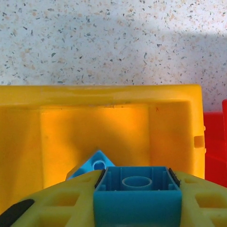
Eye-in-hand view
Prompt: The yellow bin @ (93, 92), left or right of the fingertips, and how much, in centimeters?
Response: Maybe 2.3 cm left.

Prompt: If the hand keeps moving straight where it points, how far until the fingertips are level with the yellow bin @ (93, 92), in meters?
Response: Around 0.022 m forward.

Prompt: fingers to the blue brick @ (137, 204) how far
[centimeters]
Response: I'd put it at 2.9 cm.

